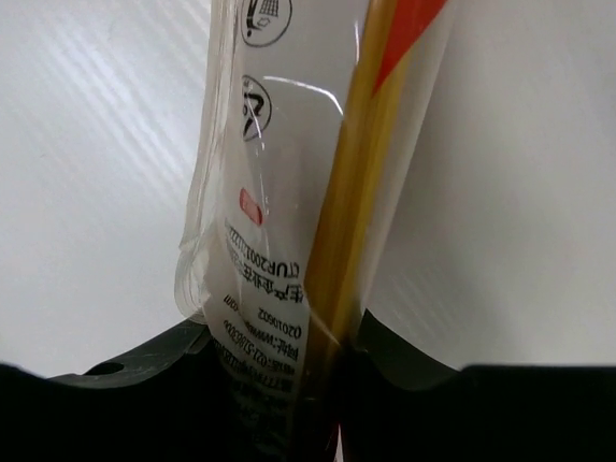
**What's the extra depth of the spot at column 183, row 216 beyond the spot at column 392, row 4?**
About 8 cm

**camera to the spot at column 135, row 379 distance pls**
About 6 cm

**how far apart the spot at column 573, row 172 and the spot at column 276, row 126**
About 11 cm

**Can you tell if the spot at column 276, row 126 is closer to the camera than the spot at column 573, row 172?**
Yes

**distance from camera to the spot at column 181, row 120?**
About 14 cm

**What's the length of the vector from the spot at column 181, row 120 to the spot at column 475, row 335?**
About 13 cm

**How far back from the lens is the spot at column 475, row 335?**
About 16 cm

